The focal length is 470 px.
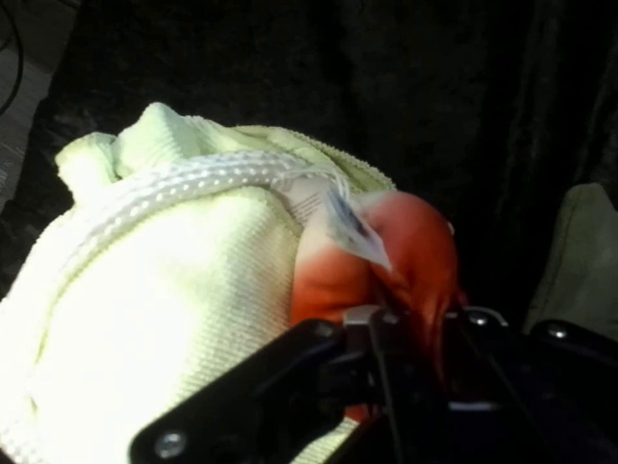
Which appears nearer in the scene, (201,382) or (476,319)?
(476,319)

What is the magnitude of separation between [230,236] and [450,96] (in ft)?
0.361

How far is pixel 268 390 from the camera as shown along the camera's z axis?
98mm

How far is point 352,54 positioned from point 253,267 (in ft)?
0.345

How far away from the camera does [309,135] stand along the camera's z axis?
8.47 inches

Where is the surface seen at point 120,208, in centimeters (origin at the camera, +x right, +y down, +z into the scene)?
(-6.4, -0.8, 16.3)

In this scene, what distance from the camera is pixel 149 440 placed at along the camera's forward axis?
8.5 cm

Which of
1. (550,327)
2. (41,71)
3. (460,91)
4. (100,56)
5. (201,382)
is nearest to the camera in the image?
(550,327)

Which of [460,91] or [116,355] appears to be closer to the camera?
[116,355]

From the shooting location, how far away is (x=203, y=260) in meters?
0.165

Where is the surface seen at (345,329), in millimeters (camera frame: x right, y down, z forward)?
(10, 27, 129)

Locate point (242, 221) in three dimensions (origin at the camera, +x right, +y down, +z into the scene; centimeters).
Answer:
(-2.4, -0.4, 17.2)

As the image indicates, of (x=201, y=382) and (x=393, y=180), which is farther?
(x=393, y=180)

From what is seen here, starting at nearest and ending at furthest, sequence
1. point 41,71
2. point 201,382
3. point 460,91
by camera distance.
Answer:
point 201,382 < point 460,91 < point 41,71

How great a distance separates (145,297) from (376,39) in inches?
5.57

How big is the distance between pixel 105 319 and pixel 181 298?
28 mm

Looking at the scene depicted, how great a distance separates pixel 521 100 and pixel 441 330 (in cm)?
11.1

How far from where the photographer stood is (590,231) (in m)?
0.184

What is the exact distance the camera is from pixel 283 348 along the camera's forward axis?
0.113 m

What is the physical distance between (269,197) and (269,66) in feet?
0.236

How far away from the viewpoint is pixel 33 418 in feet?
0.566

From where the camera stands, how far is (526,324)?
19.8 cm

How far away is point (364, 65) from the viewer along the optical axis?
0.206 m
